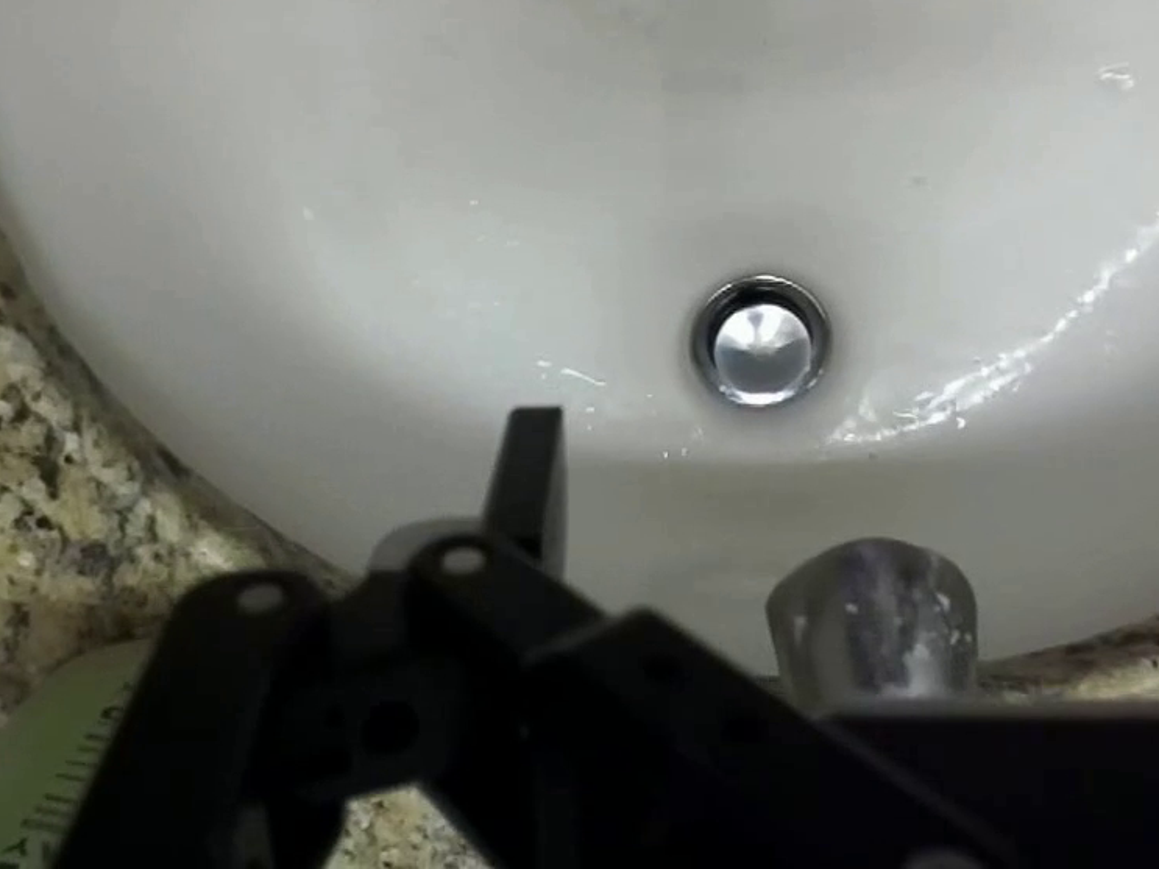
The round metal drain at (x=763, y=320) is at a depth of 29.4 cm.
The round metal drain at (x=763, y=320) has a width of 3.5 cm.
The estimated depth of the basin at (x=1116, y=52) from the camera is 27.3 cm.
